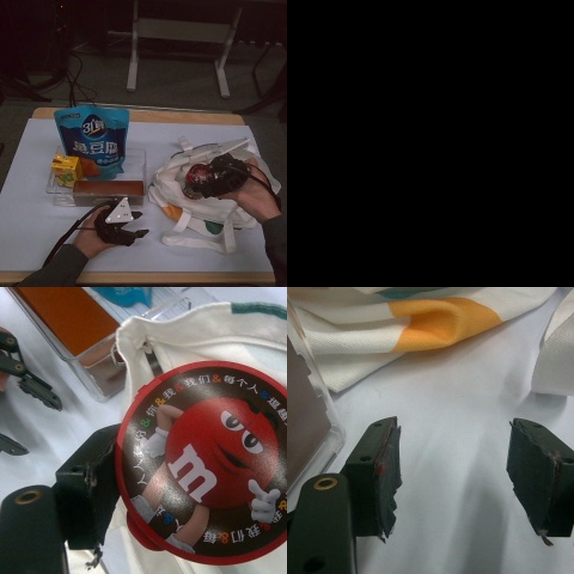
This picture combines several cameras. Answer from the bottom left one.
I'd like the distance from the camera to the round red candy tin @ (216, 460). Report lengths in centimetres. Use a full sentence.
In this image, the depth of the round red candy tin @ (216, 460) is roughly 8.0 cm.

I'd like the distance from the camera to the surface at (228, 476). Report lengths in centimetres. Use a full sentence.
In this image, the depth of the surface at (228, 476) is roughly 7.8 cm.

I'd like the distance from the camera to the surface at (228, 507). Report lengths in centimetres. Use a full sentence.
In this image, the depth of the surface at (228, 507) is roughly 7.7 cm.

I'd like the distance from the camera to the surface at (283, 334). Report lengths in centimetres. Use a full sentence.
In this image, the depth of the surface at (283, 334) is roughly 14.7 cm.

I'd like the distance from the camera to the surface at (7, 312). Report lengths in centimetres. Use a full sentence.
In this image, the depth of the surface at (7, 312) is roughly 33.4 cm.

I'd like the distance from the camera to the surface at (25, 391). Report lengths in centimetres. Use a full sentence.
In this image, the depth of the surface at (25, 391) is roughly 24.7 cm.

